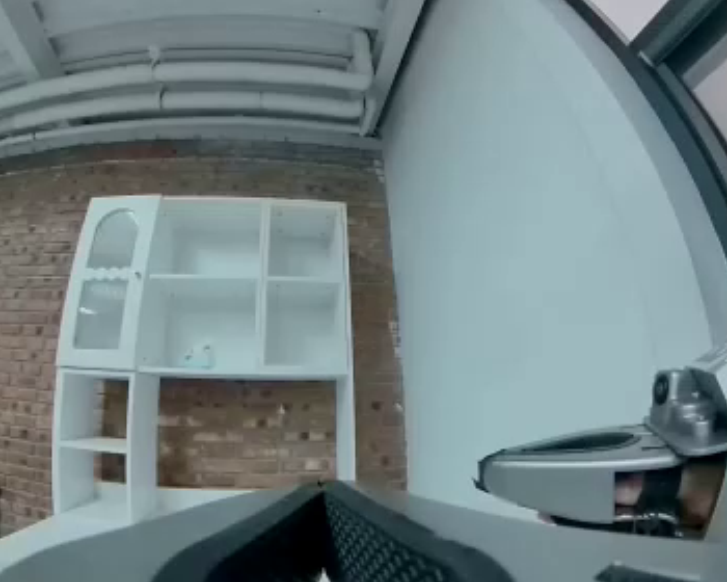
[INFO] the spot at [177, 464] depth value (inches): 38.6
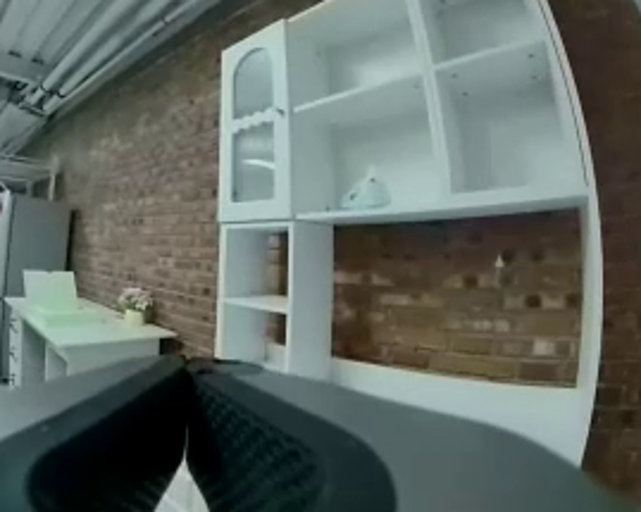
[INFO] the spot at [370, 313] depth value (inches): 48.6
